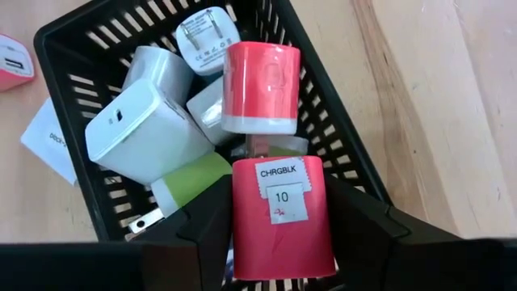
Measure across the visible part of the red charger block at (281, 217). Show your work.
Real size ≈ 3.1 cm
Endpoints: (233, 220), (327, 216)
Size in pixels = √((327 − 233)² + (220 − 216)²) = 94 px
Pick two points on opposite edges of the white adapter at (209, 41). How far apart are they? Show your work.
Real size ≈ 3.0 cm
Endpoints: (182, 55), (236, 28)
Size in pixels = √((236 − 182)² + (55 − 28)²) = 60 px
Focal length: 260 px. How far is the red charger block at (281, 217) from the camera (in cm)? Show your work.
Distance from the camera = focal length × real size ÷ size in pixels = 260 × 3.1 ÷ 94 = 8.6 cm
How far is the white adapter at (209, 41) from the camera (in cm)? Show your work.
Distance from the camera = focal length × real size ÷ size in pixels = 260 × 3.0 ÷ 60 = 13.0 cm
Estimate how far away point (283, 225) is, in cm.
8.5
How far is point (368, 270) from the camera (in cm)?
6.8
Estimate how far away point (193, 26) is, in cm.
12.7
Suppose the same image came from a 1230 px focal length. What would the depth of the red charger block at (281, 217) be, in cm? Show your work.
Distance from the camera = focal length × real size ÷ size in pixels = 1230 × 3.1 ÷ 94 = 40.6 cm
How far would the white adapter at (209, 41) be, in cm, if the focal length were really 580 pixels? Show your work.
Distance from the camera = focal length × real size ÷ size in pixels = 580 × 3.0 ÷ 60 = 29.0 cm
